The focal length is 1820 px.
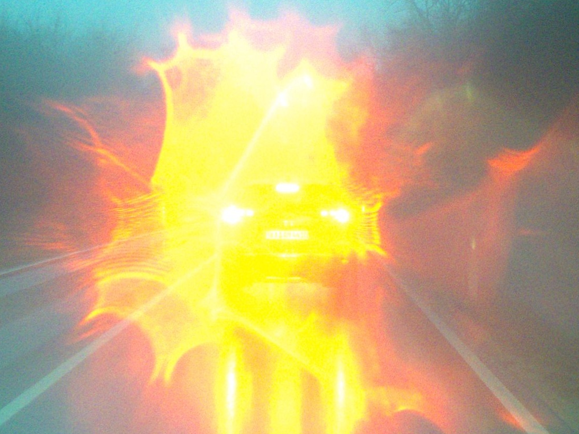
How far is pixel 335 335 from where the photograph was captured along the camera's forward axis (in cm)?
2132

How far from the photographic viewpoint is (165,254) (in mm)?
21416

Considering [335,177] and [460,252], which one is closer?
[335,177]

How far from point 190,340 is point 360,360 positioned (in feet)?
6.59

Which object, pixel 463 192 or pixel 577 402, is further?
pixel 463 192

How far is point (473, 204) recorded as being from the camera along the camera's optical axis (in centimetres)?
2414

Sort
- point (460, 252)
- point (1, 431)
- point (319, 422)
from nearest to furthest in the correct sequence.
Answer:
point (1, 431) < point (319, 422) < point (460, 252)

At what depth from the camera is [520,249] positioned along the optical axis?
2399 cm

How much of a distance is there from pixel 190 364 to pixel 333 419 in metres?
1.80

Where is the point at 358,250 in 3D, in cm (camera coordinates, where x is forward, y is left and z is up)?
(2128, -82, -39)

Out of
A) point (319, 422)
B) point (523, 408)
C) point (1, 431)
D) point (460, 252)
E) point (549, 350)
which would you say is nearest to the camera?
point (1, 431)

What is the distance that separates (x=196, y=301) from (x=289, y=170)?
6.14 feet

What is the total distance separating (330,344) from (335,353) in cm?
17

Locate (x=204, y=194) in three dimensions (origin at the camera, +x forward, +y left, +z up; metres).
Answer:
(21.25, 1.00, 0.26)

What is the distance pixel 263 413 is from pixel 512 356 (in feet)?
18.5

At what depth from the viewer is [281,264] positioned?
2121 cm

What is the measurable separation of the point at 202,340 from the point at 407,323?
2.40m

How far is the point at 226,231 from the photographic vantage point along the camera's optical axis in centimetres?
2128

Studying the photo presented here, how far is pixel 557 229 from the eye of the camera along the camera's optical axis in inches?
942

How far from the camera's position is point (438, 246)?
950 inches

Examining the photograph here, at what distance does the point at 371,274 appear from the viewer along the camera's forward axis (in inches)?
839

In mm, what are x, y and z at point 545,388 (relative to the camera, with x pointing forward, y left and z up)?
(13524, -1910, -1272)

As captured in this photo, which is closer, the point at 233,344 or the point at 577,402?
the point at 577,402
